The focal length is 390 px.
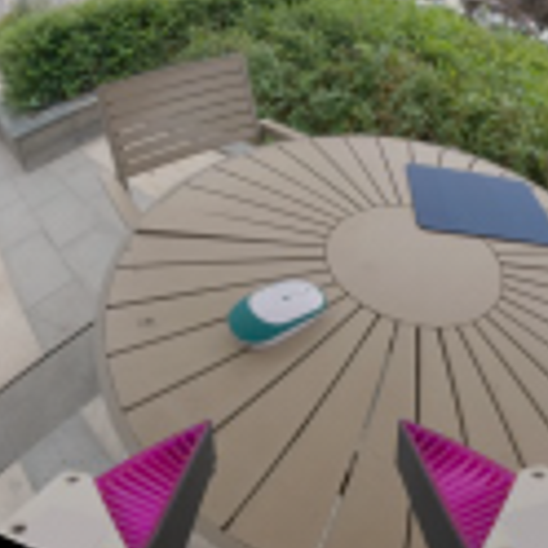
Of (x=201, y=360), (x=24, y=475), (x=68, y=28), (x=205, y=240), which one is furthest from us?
(x=68, y=28)

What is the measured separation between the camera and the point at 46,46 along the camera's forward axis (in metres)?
2.20

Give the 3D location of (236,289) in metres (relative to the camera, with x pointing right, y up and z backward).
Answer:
(-0.043, -0.017, -0.440)

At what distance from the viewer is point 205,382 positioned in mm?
348

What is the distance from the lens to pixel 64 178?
2.30 meters

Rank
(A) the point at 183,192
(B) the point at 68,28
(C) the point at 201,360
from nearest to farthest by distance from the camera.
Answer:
(C) the point at 201,360 < (A) the point at 183,192 < (B) the point at 68,28

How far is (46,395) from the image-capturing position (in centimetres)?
114.9

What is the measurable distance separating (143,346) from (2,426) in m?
1.18

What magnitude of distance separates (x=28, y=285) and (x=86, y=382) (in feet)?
2.26

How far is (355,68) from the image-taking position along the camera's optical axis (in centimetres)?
200.1

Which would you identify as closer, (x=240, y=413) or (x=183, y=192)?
(x=240, y=413)

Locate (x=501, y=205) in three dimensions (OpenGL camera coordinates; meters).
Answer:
(0.377, 0.117, -0.559)

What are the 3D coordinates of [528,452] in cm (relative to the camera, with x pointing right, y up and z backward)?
(22.8, -16.4, -26.7)

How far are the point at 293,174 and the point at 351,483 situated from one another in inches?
19.43

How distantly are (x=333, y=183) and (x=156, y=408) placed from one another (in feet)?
1.44

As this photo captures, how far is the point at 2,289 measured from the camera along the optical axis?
152.7cm

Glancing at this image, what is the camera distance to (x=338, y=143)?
0.73 meters

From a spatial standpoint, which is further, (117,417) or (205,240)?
(205,240)

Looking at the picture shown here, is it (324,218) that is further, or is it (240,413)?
(324,218)

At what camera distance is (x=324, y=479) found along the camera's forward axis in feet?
0.90

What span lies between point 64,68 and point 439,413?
11.086 ft

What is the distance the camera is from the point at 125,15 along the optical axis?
8.339 ft

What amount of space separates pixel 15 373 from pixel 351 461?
1419 mm
